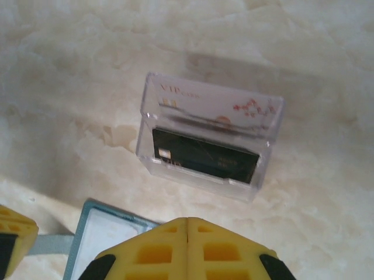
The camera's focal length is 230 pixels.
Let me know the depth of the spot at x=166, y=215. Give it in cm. The spot at x=166, y=215 sits about 22.7 centimetres away.
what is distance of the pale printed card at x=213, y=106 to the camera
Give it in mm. It's roughly 179 millimetres from the lens.
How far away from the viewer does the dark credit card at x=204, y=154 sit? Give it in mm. Estimated at 187 millimetres.
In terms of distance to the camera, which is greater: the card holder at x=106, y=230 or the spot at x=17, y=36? The spot at x=17, y=36 is the more distant one.
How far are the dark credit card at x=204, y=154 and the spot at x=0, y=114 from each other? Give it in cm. The distance is about 26.3 centimetres.
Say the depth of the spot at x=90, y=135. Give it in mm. It's about 251 millimetres away.
